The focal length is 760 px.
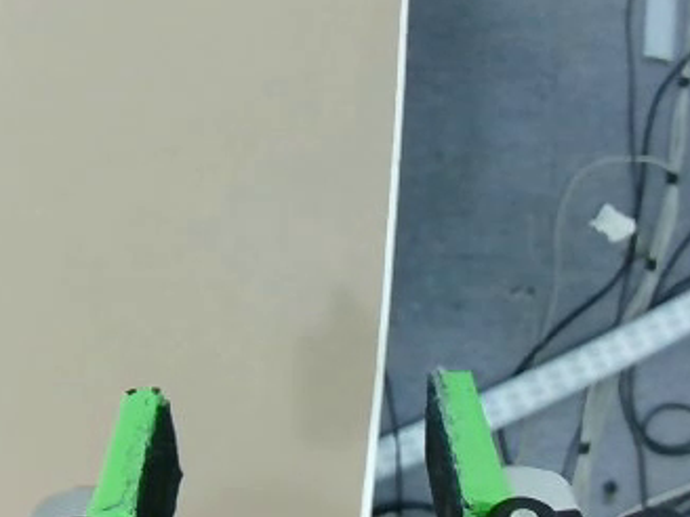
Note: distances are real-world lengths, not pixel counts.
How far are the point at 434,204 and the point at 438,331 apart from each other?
19.9cm

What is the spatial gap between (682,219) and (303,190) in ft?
3.38

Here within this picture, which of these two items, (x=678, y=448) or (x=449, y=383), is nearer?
(x=449, y=383)

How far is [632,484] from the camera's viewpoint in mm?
1189

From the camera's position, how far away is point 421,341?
1.20 m

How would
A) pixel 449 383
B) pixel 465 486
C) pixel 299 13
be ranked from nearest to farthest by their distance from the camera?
pixel 465 486 → pixel 449 383 → pixel 299 13

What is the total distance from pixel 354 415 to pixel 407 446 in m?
0.82

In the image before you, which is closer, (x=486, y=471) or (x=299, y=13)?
(x=486, y=471)

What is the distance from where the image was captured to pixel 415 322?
1201 mm

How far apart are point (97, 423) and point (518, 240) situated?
95.0cm

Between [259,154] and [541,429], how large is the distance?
0.99 meters

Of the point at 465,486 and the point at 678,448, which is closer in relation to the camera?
the point at 465,486

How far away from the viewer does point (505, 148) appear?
46.78 inches

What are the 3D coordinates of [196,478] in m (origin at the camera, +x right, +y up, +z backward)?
(-0.066, -0.099, -0.329)

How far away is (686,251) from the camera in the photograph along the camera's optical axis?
46.37 inches

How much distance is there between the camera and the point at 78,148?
0.33m

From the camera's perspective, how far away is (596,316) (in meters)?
1.19

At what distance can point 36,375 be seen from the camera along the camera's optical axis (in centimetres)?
33.0

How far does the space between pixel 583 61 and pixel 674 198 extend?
0.27m

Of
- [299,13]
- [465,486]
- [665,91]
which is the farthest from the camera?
[665,91]

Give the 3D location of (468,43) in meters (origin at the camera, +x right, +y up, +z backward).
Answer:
(0.201, 0.345, -1.186)

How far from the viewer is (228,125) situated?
32.4cm

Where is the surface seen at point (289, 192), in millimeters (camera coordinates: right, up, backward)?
(-24, 28, -324)
